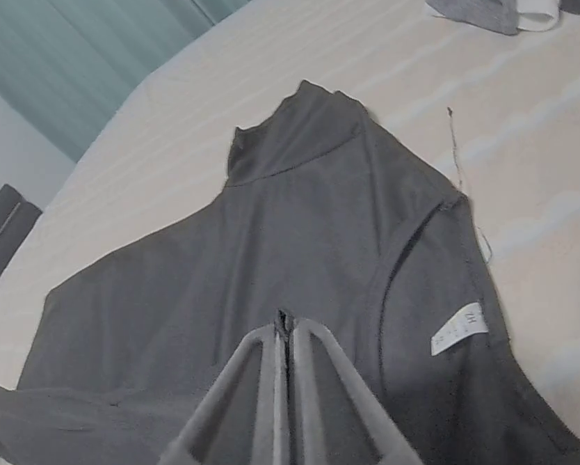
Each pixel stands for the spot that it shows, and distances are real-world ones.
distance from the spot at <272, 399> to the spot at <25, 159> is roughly 2730 mm
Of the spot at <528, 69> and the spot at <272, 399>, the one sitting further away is the spot at <528, 69>.
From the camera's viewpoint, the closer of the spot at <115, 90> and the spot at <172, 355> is the spot at <172, 355>.
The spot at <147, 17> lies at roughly 1501 mm from the camera.
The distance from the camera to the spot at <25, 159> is 2075 mm.
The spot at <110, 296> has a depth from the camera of 429 mm.
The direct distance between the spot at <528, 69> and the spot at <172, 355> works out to 382 mm.
